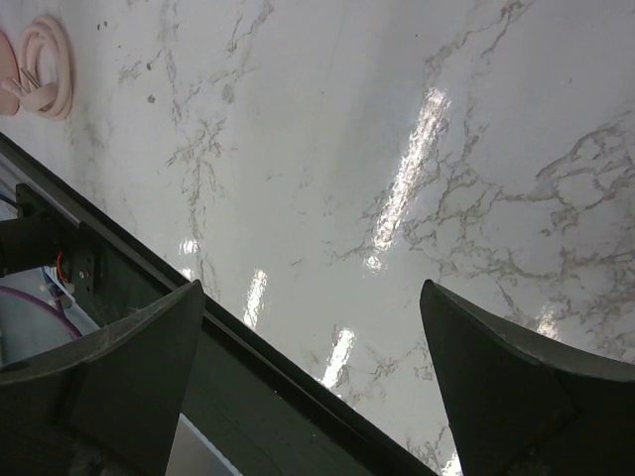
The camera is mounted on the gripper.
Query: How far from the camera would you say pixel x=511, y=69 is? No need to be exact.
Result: Around 17cm.
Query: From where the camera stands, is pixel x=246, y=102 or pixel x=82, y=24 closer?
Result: Pixel x=246, y=102, I think.
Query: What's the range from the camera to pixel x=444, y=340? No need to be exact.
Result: 12cm.
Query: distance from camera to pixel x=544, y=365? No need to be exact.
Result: Pixel x=544, y=365 sits about 7cm away.
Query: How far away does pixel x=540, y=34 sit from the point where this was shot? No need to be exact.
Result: 16cm, roughly.
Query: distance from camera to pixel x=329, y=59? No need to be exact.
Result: Somewhere near 22cm.
